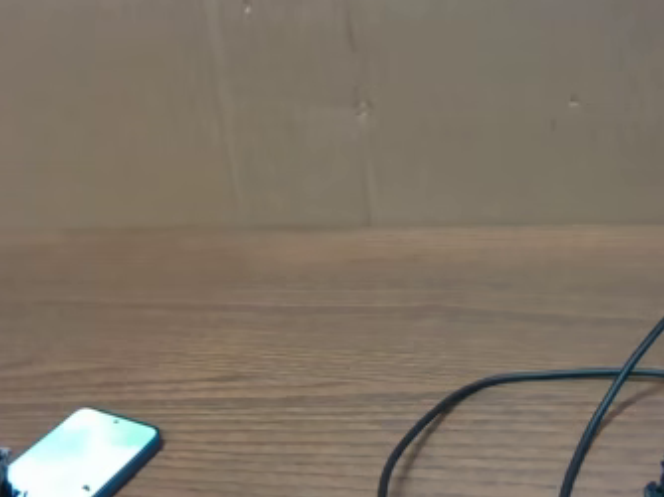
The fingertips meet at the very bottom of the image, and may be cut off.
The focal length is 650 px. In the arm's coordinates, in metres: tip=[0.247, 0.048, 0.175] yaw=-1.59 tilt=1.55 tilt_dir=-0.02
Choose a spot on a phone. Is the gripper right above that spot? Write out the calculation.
Phone: pixel (86, 458)
Where the gripper would land: below the picture
Gap right in the picture ~ -0.177 m
Gap up in the picture ~ 0.218 m
Picture right, in the arm's axes = (cos(yaw), sin(yaw)) = (cos(-1.59), sin(-1.59)) = (-0.019, -1.000)
Picture up, in the arm's axes = (-sin(yaw), cos(yaw)) = (1.000, -0.019)
Move = gap right * picture right + gap up * picture up = -0.177 * (-0.019, -1.000) + 0.218 * (1.000, -0.019) = (0.221, 0.173) m
Target = tip + move = (0.247, 0.048) + (0.221, 0.173) = (0.468, 0.221) m
Distance to move = sqrt(0.221**2 + 0.173**2) = 0.281 m
Lined up (within 0.02 m)? 0.281 >= 0.02, so no
